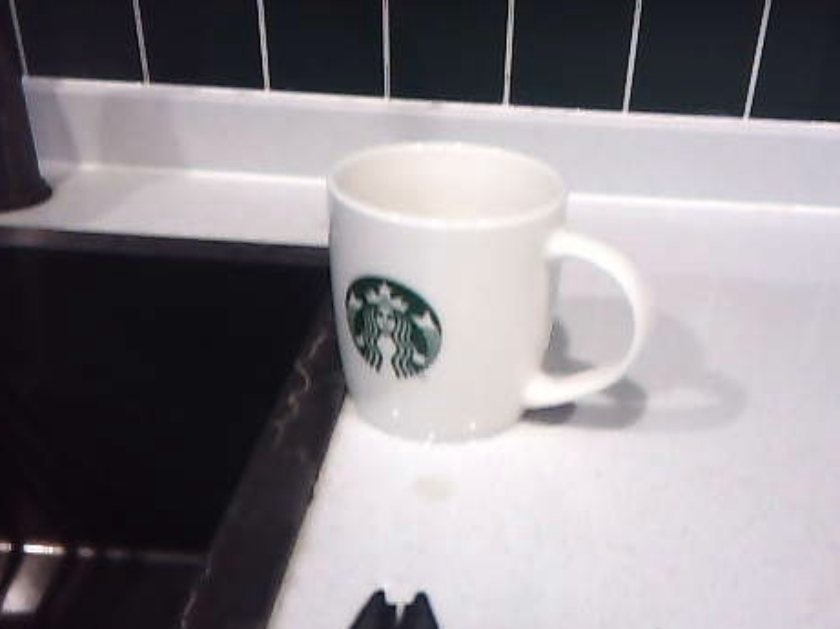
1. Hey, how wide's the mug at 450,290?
About 107 mm
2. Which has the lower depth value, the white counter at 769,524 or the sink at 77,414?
The white counter
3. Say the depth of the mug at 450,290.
About 272 mm
